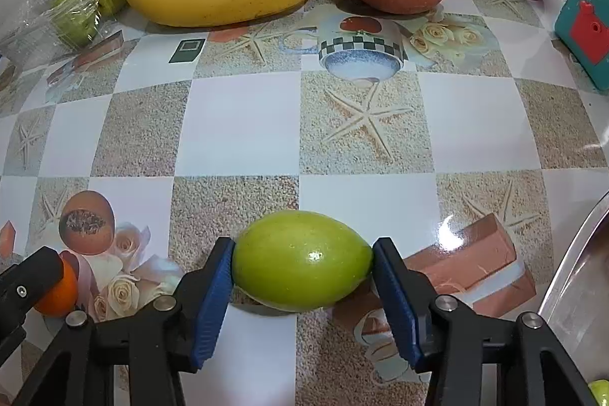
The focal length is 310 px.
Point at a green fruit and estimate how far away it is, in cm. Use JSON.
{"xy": [296, 260], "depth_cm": 10.0}
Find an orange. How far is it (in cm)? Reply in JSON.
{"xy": [58, 301], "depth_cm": 11.0}
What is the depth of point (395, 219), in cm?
13.4
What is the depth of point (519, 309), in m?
0.109
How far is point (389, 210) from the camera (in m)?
0.136
